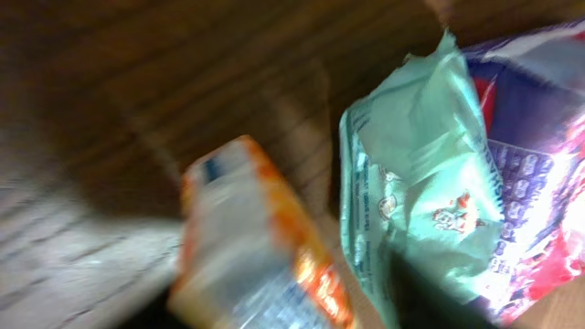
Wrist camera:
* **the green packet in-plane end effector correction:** right 4 cm, up 2 cm
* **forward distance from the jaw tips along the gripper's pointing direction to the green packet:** 1 cm
